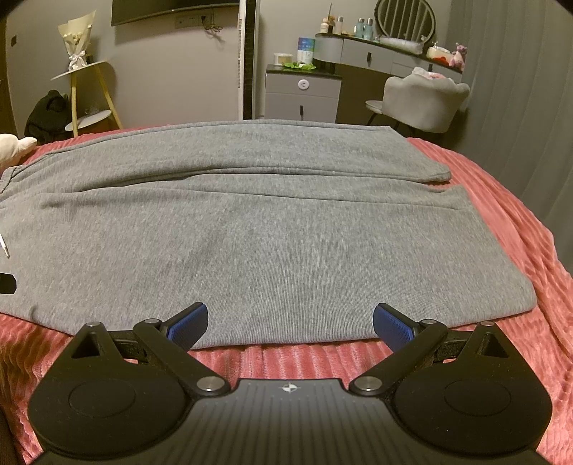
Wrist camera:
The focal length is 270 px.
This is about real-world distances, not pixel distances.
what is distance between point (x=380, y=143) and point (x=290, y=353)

42.3 cm

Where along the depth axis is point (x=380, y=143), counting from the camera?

46.6 cm

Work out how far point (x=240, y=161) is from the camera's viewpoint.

35.6 cm

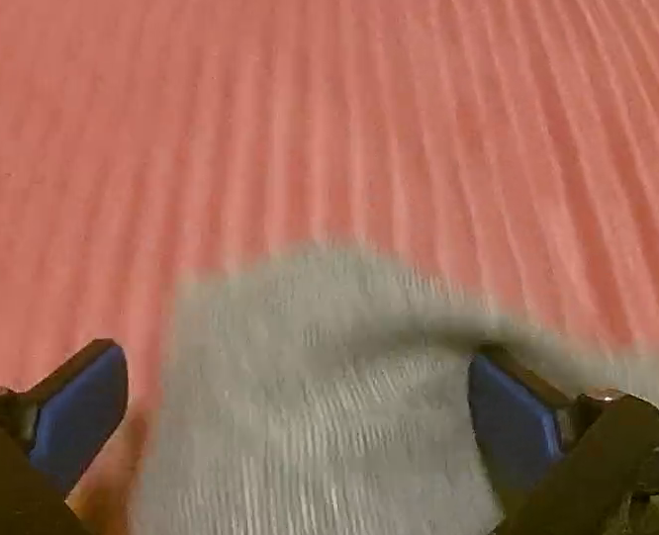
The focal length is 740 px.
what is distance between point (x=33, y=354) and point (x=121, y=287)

3.1 cm

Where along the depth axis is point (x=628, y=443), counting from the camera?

8.9 cm

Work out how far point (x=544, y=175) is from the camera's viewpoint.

25.3 cm

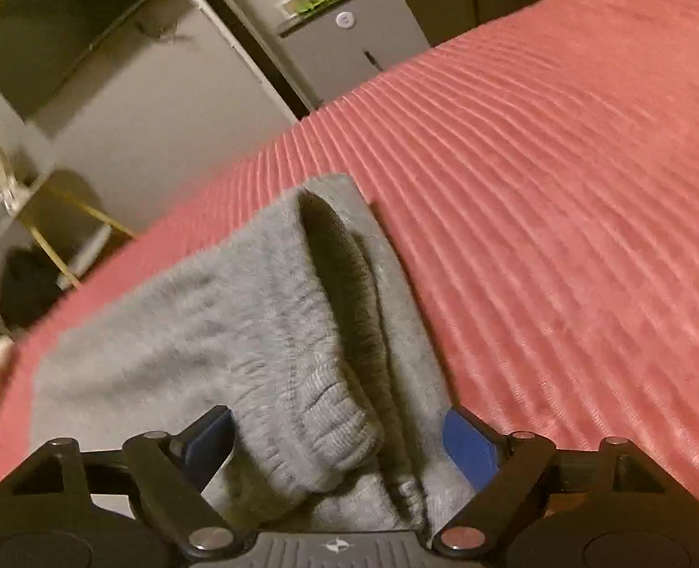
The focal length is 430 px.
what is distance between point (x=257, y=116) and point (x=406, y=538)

208.1 cm

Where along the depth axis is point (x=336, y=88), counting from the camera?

133.0 cm

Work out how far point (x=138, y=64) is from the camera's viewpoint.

164.6 cm

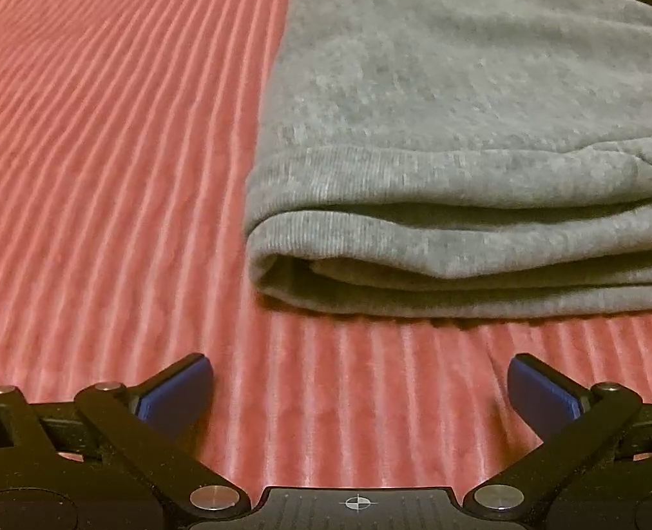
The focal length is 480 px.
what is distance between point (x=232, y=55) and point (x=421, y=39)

14.0 cm

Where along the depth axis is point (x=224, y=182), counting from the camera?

24.1 cm

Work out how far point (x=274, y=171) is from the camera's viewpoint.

18.5 cm

